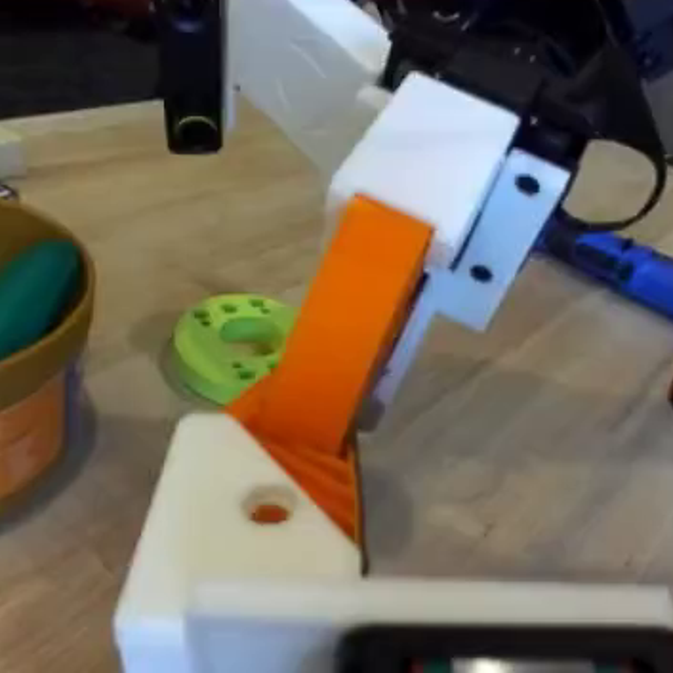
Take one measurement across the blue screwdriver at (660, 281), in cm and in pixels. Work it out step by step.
Actual span ≈ 4.3 cm
Endpoints: (648, 307), (672, 259)
Apparent span = sqrt((672 - 648)^2 + (307 - 259)^2) = 54 px
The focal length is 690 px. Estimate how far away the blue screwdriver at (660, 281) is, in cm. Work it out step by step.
Depth = focal length * actual span / apparent span = 690 * 4.3 / 54 = 54.9 cm
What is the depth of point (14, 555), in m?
0.303
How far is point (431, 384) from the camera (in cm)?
45.9
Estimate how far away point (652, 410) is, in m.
0.490
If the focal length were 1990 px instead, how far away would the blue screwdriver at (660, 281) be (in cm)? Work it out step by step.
Depth = focal length * actual span / apparent span = 1990 * 4.3 / 54 = 158.5 cm
